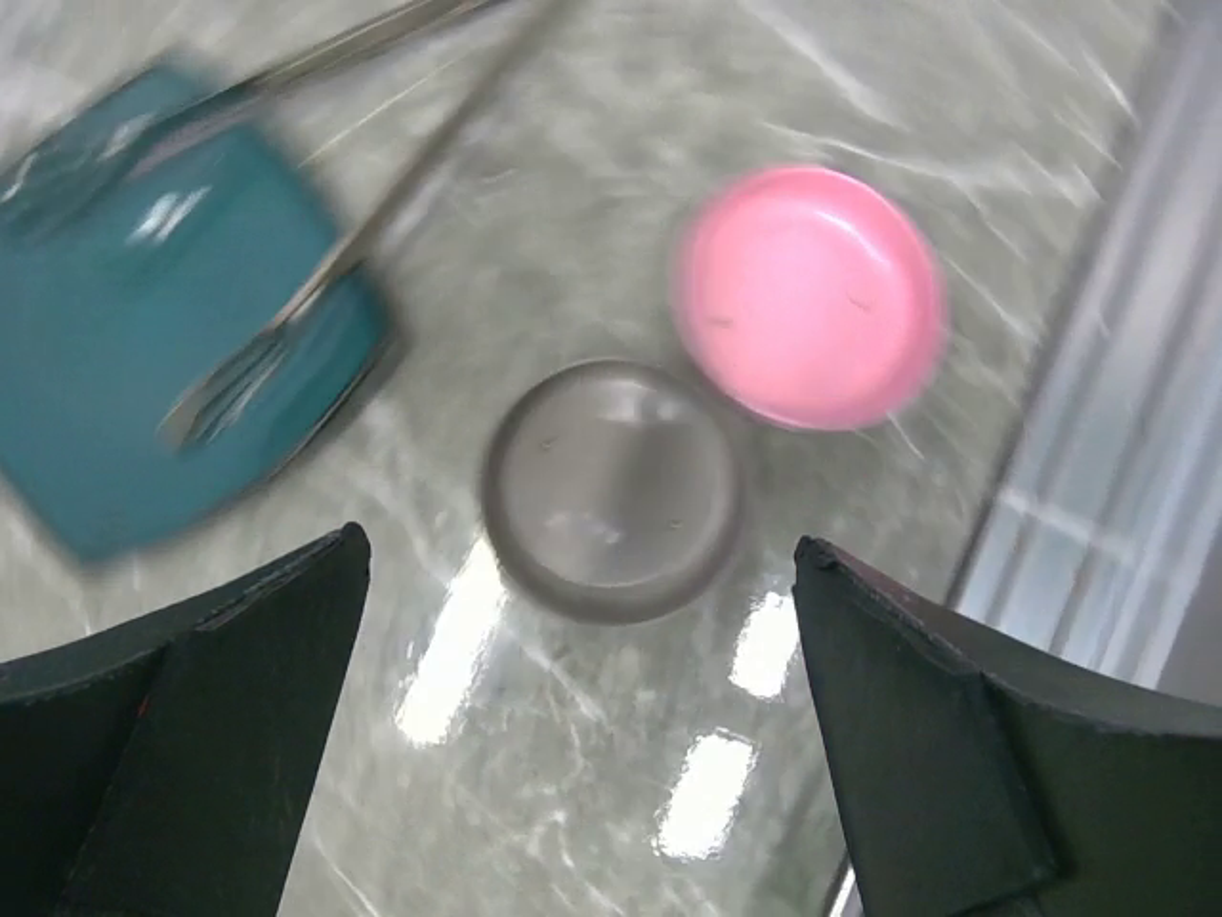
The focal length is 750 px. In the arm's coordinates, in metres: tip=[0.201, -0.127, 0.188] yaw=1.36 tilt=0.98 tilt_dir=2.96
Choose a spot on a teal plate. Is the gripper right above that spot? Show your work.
Teal plate: at (125, 304)
Spot straight below the gripper: (615, 542)
Error right in the picture ≈ -0.220 m
Error up in the picture ≈ 0.102 m
Picture right, in the arm's axes = (cos(yaw), sin(yaw)) = (cos(1.36), sin(1.36)) = (0.209, 0.978)
Picture up, in the arm's axes = (-sin(yaw), cos(yaw)) = (-0.978, 0.209)
Move = error right × picture right + error up × picture up = -0.220 × (0.209, 0.978) + 0.102 × (-0.978, 0.209) = (-0.146, -0.194) m
Target = tip + move = (0.201, -0.127) + (-0.146, -0.194) = (0.055, -0.321) m
Length of the move = √((-0.146)² + (-0.194)²) = 0.243 m
Lined up (within 0.02 m)? 0.243 ≥ 0.02, so no
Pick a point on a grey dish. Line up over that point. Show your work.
Grey dish: at (613, 491)
Spot straight below the gripper: (615, 542)
Error right in the picture ≈ -0.001 m
Error up in the picture ≈ 0.022 m
Picture right, in the arm's axes = (cos(yaw), sin(yaw)) = (cos(1.36), sin(1.36)) = (0.209, 0.978)
Picture up, in the arm's axes = (-sin(yaw), cos(yaw)) = (-0.978, 0.209)
Move = error right × picture right + error up × picture up = -0.001 × (0.209, 0.978) + 0.022 × (-0.978, 0.209) = (-0.022, 0.004) m
Target = tip + move = (0.201, -0.127) + (-0.022, 0.004) = (0.179, -0.123) m
Length of the move = √((-0.022)² + 0.004²) = 0.022 m
Already lined up (within 0.02 m)? 0.022 ≥ 0.02, so no
